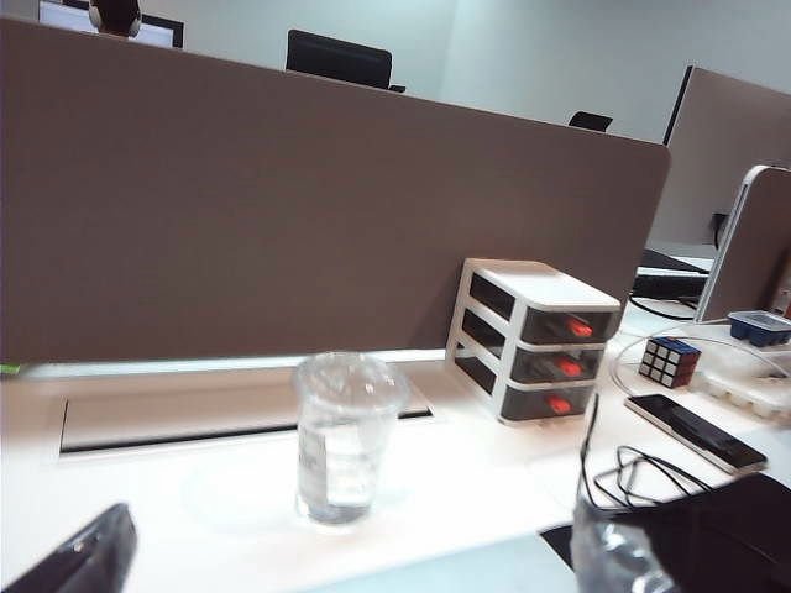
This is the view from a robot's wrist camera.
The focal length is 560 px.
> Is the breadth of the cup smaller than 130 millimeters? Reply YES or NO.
YES
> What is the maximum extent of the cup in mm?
138
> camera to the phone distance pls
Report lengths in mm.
713
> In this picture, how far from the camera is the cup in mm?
419
